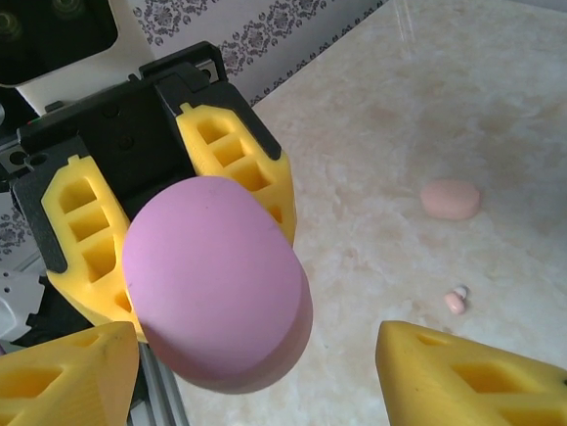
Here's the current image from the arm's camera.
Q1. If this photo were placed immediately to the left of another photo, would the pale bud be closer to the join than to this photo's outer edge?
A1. yes

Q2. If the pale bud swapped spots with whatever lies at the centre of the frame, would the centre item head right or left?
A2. right

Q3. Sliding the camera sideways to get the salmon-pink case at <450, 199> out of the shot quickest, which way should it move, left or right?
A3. left

